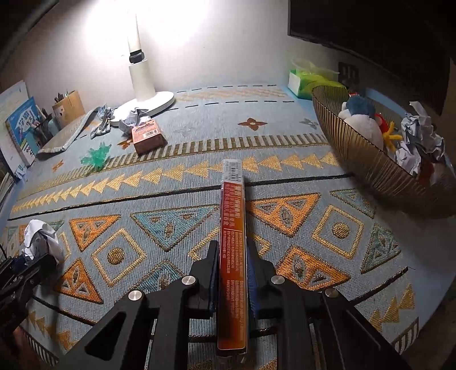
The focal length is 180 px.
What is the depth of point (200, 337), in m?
0.09
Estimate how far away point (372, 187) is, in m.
0.13
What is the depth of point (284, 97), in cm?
33.5
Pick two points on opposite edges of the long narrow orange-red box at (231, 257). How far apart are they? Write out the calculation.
Real size ≈ 1.7 cm
Edge pixels: (219, 257), (246, 257)
Size in pixels = 246 − 219 = 27 px
